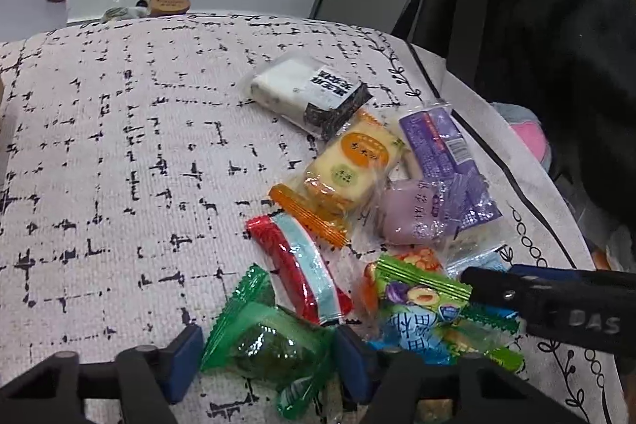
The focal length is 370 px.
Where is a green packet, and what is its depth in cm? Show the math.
Pixel: (257, 339)
Edge pixels: (221, 312), (330, 375)
Span in the image = √((330 − 221)² + (375 − 312)²) = 126 px
True span ≈ 5.3 cm
Depth = focal length × true span / span in the image = 370 × 5.3 / 126 = 15.6 cm
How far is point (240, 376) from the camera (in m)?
0.16
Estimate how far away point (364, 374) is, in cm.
9.8
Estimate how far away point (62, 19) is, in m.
1.05
